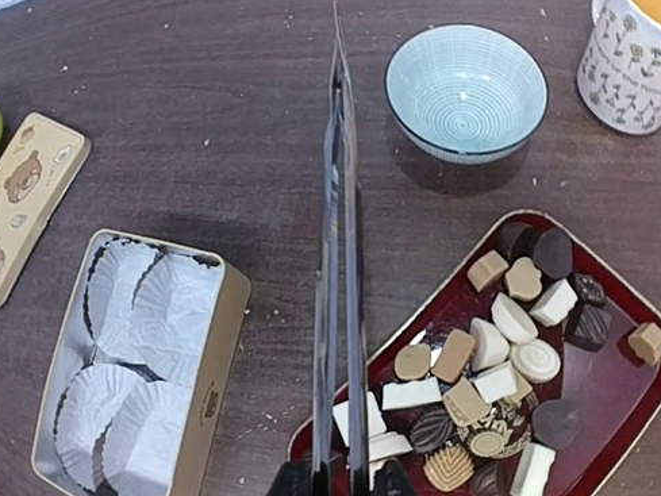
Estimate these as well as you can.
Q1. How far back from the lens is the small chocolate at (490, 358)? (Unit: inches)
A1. approx. 10.2 inches

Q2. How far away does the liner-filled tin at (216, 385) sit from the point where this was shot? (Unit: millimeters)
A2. approx. 289 millimeters

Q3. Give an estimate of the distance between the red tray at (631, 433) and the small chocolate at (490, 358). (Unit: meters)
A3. approx. 0.113 meters

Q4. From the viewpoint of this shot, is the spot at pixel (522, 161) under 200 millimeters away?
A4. no

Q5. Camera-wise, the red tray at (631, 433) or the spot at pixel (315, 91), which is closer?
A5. the red tray at (631, 433)

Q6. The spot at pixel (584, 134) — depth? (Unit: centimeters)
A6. approx. 31.9 centimeters

